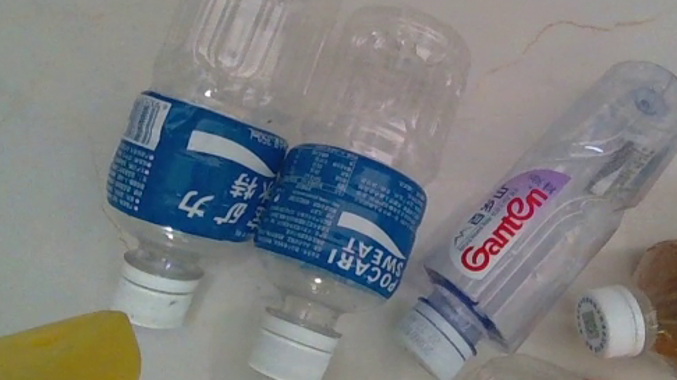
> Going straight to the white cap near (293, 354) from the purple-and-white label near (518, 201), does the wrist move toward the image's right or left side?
left
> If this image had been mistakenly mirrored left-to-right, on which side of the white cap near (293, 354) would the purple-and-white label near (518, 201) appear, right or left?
left
